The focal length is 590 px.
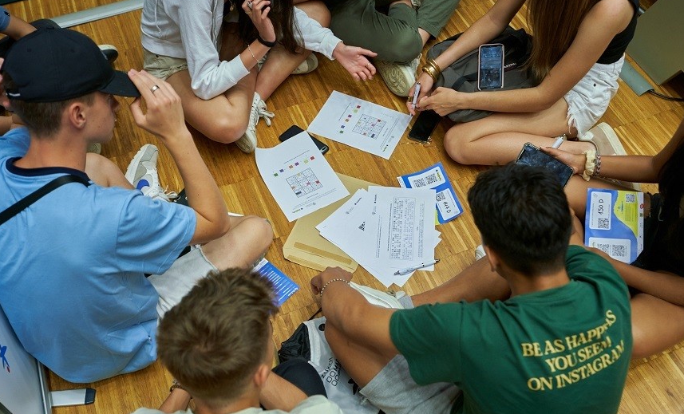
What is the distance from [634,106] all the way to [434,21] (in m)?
1.03

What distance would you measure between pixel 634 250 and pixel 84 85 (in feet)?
6.12

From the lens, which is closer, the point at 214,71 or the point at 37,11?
the point at 214,71

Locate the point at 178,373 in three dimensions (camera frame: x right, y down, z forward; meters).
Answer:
(-0.33, 0.34, 1.19)

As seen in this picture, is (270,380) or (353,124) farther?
(353,124)

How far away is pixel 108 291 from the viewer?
5.19 ft

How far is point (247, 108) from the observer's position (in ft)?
8.22

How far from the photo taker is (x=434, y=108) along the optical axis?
249 cm

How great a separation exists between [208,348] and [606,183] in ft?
5.72

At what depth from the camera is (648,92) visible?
282 centimetres

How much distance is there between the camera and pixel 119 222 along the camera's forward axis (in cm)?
146

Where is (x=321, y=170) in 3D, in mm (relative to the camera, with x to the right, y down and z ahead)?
(-88, -156, 2507)

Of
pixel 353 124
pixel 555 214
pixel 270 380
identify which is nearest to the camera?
pixel 555 214

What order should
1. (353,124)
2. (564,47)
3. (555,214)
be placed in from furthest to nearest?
(353,124) → (564,47) → (555,214)

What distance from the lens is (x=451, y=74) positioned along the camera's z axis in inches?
101

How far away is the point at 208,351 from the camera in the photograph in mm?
1182

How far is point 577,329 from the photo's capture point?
4.19ft

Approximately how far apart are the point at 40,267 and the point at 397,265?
123cm

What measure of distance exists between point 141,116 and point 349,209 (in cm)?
95

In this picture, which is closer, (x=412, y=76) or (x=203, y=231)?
(x=203, y=231)

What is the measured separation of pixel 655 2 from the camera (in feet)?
9.37

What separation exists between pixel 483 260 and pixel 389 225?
49cm

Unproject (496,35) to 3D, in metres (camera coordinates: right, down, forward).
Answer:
(0.68, -0.75, 2.58)
